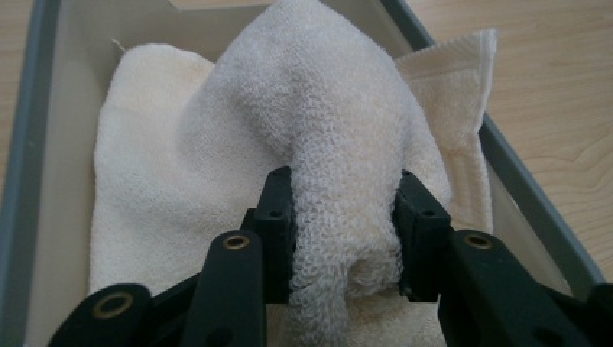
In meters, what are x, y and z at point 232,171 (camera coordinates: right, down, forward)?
(-0.032, -0.001, 0.136)

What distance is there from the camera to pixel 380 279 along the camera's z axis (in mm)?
83

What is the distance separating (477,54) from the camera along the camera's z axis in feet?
0.451

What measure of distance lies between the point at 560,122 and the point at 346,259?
315 mm

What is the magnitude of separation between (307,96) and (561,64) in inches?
14.63

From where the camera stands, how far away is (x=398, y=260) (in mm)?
83

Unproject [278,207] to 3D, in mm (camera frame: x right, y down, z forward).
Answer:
(-7, 9, 80)

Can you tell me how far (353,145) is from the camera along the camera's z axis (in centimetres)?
8.8

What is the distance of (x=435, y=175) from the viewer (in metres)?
0.120

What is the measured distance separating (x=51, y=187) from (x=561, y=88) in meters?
0.412

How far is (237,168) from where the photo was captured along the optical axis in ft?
0.439

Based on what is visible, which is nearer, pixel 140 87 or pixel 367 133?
pixel 367 133

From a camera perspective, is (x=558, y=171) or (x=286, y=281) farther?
(x=558, y=171)

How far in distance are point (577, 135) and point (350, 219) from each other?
1.024 feet

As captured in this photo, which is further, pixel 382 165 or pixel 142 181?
pixel 142 181

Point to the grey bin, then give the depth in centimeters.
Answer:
[521,180], 13.3 centimeters

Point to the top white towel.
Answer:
(326, 145)

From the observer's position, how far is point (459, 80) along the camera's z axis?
14.7cm

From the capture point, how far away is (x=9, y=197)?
10.0 centimetres
